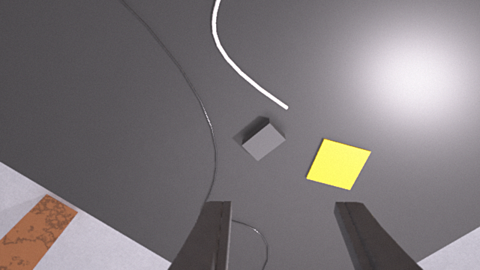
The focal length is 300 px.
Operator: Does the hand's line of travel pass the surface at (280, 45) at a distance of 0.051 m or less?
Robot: yes
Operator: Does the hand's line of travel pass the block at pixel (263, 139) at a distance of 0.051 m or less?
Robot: no
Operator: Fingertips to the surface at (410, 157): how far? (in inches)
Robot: It measures 15.5 in.
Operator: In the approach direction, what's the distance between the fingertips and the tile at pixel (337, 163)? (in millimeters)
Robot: The tile at pixel (337, 163): 289 mm.
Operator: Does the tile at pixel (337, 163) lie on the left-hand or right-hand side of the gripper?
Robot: The answer is right.
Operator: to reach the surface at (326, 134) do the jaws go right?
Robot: yes
